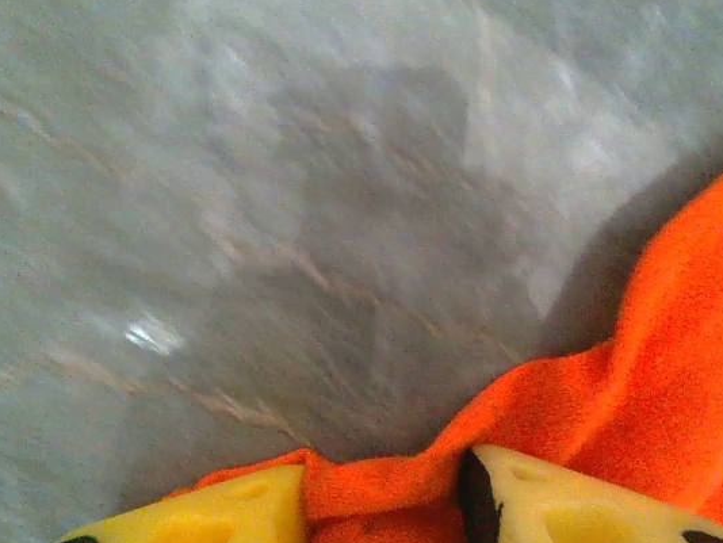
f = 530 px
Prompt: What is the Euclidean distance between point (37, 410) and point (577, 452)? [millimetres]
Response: around 90 millimetres

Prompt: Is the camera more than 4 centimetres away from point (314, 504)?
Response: yes

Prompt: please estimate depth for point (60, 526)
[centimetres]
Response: around 9.5 centimetres

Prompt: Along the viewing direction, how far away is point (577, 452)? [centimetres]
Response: around 8.6 centimetres

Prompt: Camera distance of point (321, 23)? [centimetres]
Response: around 7.5 centimetres

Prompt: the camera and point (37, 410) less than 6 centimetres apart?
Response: no

